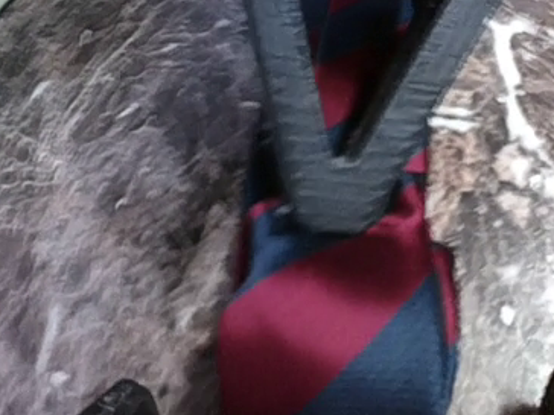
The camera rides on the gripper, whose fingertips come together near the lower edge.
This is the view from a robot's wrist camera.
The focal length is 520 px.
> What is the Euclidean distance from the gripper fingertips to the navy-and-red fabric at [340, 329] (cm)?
Approx. 2.2 centimetres.
